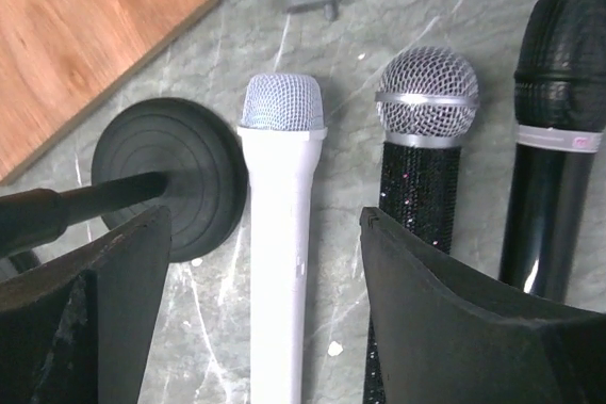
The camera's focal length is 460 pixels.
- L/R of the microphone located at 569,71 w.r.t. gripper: right
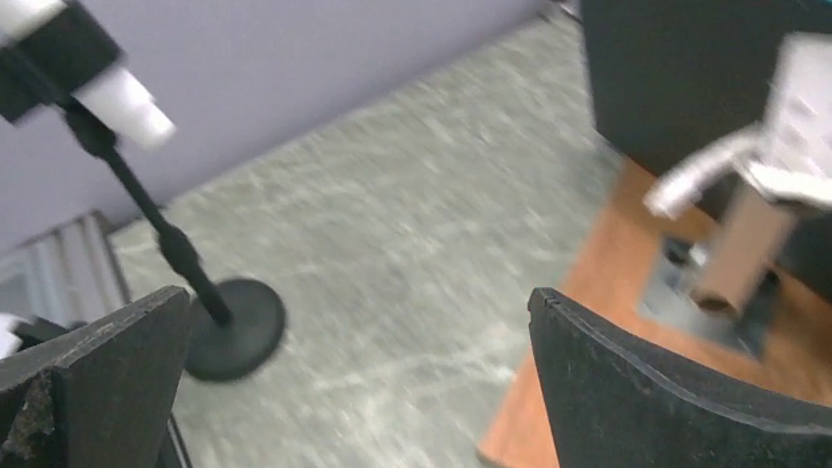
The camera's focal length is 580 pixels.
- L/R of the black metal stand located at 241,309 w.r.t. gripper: left
